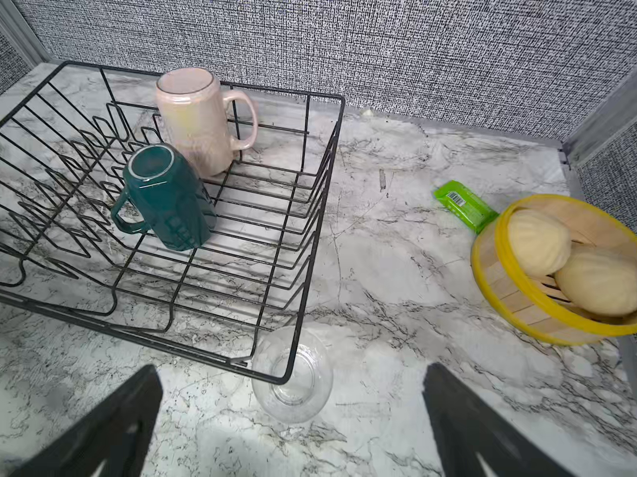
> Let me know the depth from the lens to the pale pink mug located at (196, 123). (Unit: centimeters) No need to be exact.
35 cm
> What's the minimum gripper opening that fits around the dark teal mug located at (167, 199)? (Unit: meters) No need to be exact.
0.11 m
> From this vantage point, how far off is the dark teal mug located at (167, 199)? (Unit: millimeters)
289 mm
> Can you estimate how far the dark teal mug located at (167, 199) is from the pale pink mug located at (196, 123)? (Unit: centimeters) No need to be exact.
12 cm
